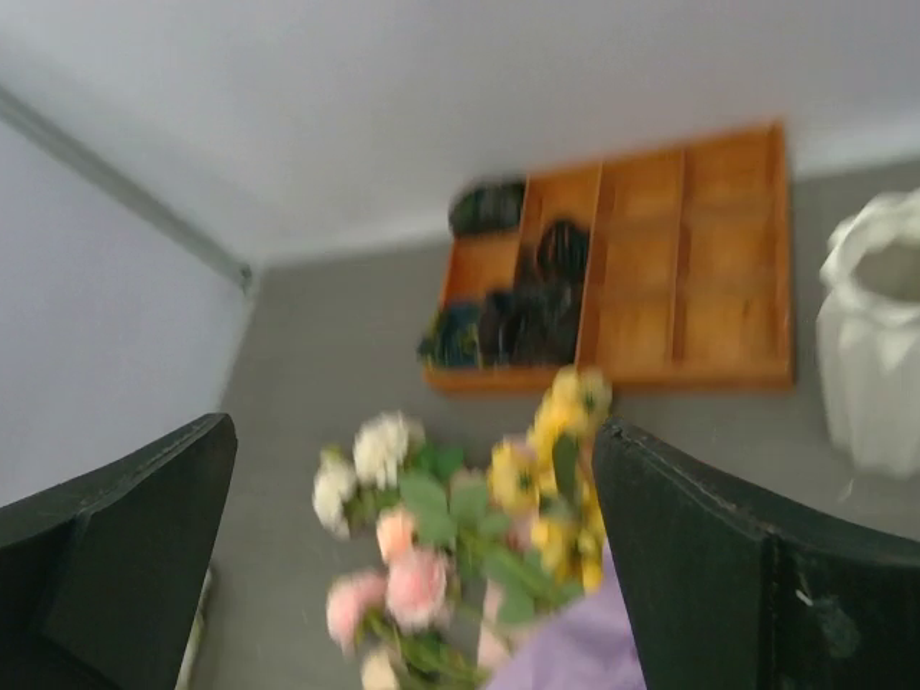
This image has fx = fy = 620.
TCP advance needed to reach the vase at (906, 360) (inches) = 4.6
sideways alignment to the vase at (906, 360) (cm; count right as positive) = +25.1
